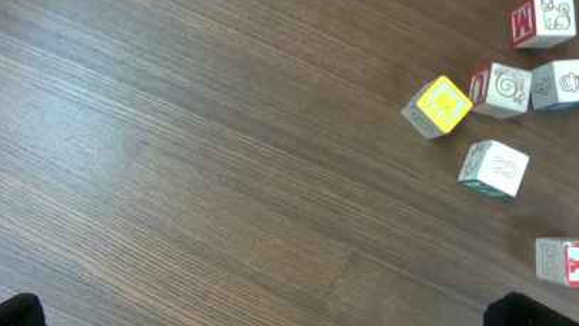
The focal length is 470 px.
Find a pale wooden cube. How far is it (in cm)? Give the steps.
Location: (569, 258)
Endpoints: (571, 239), (571, 286)
Span in the image = 286 - 239 = 47 px
Physical span ≈ 3.1 cm
Depth = focal length · physical span / span in the image = 470 · 3.1 / 47 = 31.0 cm
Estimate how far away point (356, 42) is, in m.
0.35
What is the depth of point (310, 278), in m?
0.32
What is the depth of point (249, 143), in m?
0.33
